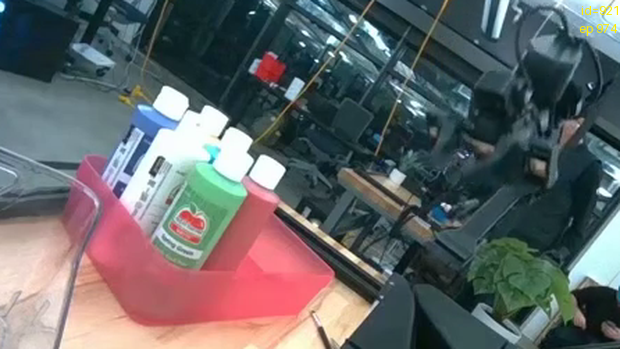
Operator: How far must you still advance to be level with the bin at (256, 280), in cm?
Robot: About 30.8 centimeters.
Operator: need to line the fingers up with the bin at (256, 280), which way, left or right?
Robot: The bin at (256, 280)? left.
